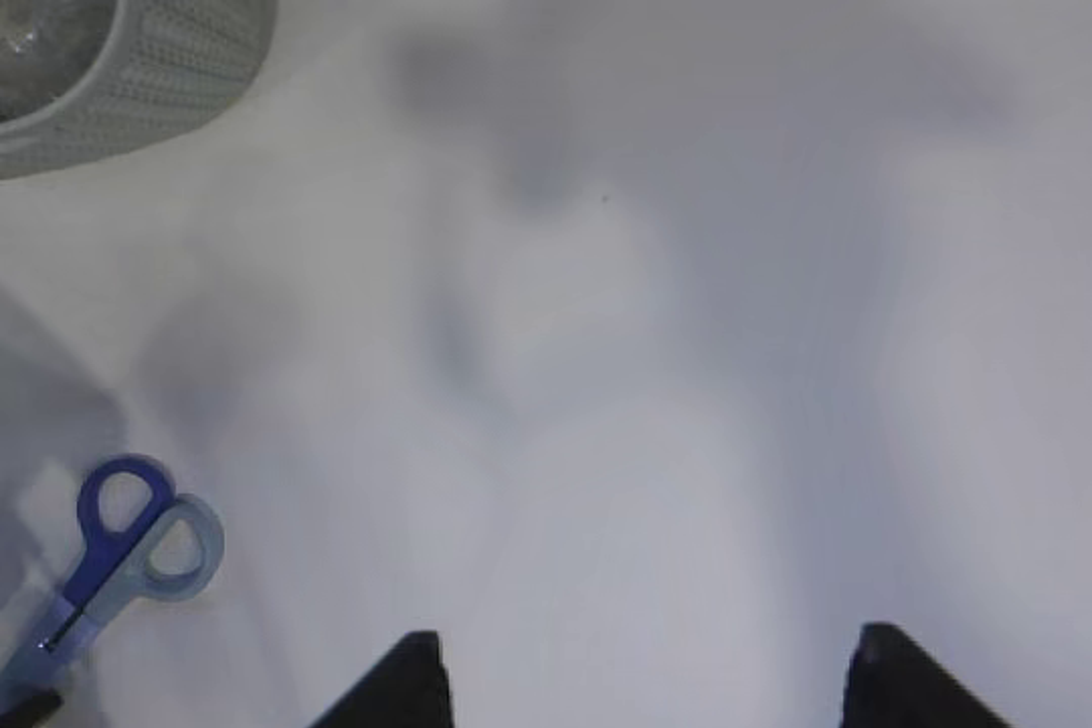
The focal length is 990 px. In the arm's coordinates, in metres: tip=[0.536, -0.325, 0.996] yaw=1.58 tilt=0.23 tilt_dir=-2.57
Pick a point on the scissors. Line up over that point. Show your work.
Scissors: at (118, 571)
Spot straight below the gripper: (708, 388)
Offset right in the picture: about -0.193 m
Offset up in the picture: about -0.063 m
Picture right, in the arm's axes = (cos(yaw), sin(yaw)) = (cos(1.58), sin(1.58)) = (-0.009, 1.000)
Picture up, in the arm's axes = (-sin(yaw), cos(yaw)) = (-1.000, -0.009)
Move = offset right * picture right + offset up * picture up = -0.193 * (-0.009, 1.000) + (-0.063) * (-1.000, -0.009) = (0.065, -0.192) m
Target = tip + move = (0.536, -0.325) + (0.065, -0.192) = (0.601, -0.517) m
Length of the move = sqrt(0.065^2 + (-0.192)^2) = 0.203 m
Lined up already (within 0.02 m)? 0.203 >= 0.02, so no
